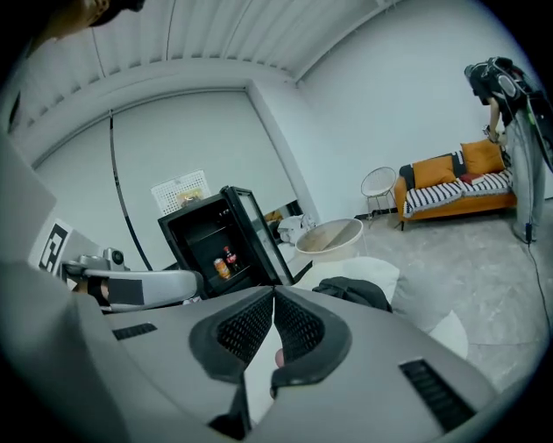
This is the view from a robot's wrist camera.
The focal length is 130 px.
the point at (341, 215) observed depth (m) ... 1.84
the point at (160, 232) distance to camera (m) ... 0.90
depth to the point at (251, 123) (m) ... 1.46
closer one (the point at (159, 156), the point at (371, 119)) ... point at (159, 156)
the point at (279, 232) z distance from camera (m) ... 1.52
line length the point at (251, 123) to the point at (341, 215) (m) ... 1.78
